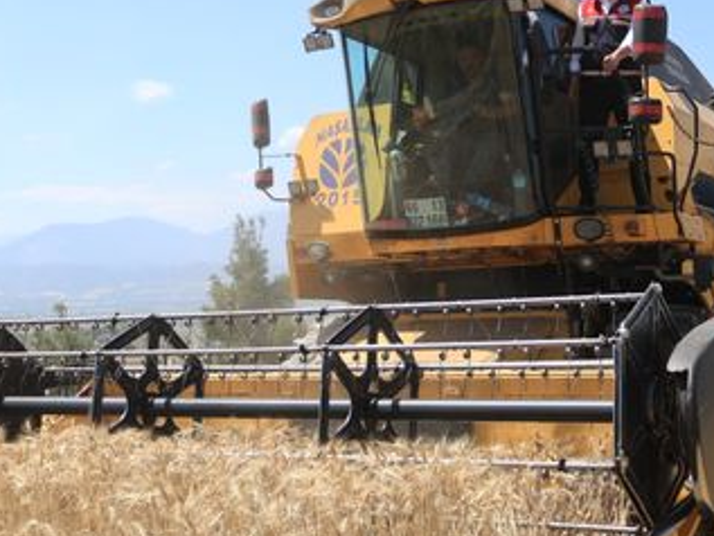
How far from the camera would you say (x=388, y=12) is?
21.0ft

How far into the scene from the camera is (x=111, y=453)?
12.2ft

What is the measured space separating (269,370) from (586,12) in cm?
298

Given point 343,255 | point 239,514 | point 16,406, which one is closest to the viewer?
point 239,514

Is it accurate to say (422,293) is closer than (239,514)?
No

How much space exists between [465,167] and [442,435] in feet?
6.88

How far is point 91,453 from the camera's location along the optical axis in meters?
3.68

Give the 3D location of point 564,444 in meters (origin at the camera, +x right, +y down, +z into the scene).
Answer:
(0.81, 0.69, 4.52)

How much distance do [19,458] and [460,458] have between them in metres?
1.50

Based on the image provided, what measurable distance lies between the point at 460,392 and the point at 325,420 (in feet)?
3.04

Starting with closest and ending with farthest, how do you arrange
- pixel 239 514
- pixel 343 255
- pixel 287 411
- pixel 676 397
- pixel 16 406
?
pixel 239 514
pixel 676 397
pixel 287 411
pixel 16 406
pixel 343 255

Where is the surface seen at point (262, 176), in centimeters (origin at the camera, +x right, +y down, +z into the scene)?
(-63, -61, 754)

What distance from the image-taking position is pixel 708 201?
735 centimetres

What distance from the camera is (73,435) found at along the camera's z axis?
162 inches

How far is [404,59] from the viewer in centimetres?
652

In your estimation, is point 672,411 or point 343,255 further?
point 343,255

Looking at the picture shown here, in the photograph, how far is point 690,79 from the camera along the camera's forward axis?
26.8 ft

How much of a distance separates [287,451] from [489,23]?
323cm

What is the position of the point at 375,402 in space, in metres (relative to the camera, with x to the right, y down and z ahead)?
(0.07, 0.51, 4.39)

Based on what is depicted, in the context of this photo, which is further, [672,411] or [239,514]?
[672,411]

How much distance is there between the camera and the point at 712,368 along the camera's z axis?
12.3 feet

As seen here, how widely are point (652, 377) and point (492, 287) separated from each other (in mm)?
2987

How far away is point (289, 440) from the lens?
4.36m
